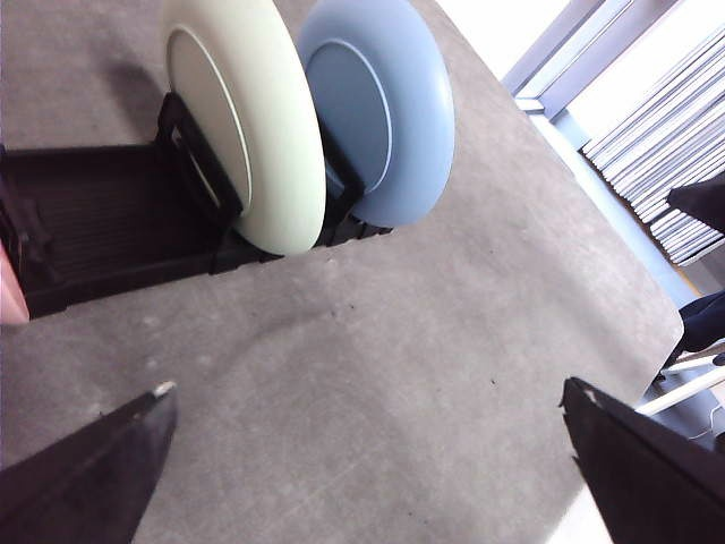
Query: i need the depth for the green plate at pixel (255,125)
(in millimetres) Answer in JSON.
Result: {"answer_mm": 281}
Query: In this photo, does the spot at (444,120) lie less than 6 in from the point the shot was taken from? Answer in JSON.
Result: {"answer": false}
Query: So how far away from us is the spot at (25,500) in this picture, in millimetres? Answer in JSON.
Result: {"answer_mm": 77}
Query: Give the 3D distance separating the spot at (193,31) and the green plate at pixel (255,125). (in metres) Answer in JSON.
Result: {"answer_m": 0.075}
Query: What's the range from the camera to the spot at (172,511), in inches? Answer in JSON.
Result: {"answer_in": 11.7}
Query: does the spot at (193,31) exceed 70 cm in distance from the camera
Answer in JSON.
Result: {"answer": false}
